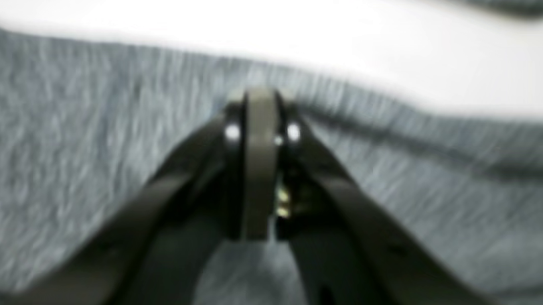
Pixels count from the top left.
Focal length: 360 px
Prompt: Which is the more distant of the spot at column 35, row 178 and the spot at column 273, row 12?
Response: The spot at column 273, row 12.

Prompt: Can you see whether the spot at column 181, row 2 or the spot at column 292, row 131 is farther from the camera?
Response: The spot at column 181, row 2.

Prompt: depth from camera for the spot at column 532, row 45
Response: Around 20 centimeters.

